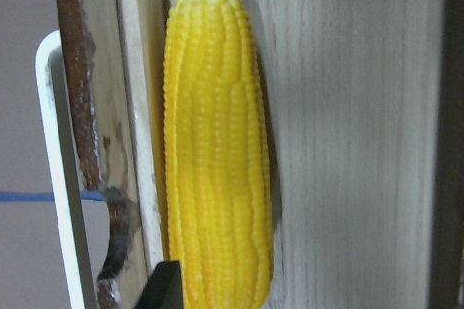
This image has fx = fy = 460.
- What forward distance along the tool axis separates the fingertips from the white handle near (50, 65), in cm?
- about 5.8 cm
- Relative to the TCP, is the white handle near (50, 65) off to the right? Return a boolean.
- false
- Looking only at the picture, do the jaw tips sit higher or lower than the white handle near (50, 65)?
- lower
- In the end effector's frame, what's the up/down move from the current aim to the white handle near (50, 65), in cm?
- up by 6.9 cm
